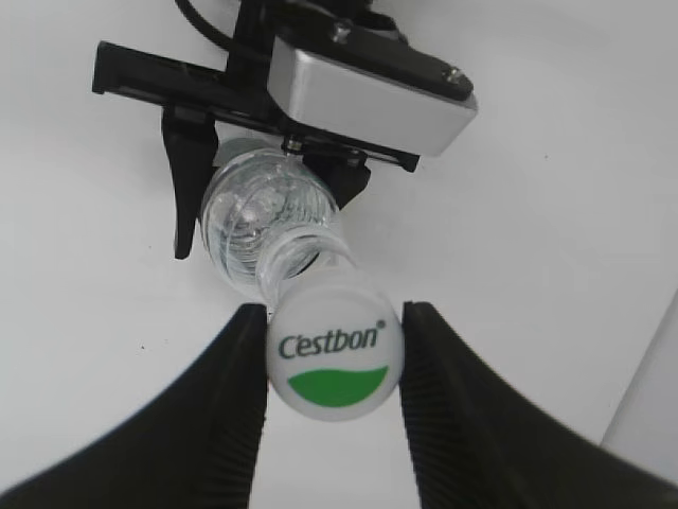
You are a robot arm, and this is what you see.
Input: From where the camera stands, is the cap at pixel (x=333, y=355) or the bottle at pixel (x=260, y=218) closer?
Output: The cap.
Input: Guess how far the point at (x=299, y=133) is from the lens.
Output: ~227 mm.
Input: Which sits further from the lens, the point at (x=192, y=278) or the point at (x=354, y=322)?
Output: The point at (x=192, y=278).
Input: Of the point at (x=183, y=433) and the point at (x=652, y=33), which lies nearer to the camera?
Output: The point at (x=183, y=433).
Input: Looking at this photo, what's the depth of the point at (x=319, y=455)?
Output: ~374 mm.
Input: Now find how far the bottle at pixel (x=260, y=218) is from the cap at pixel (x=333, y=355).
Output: ~91 mm.
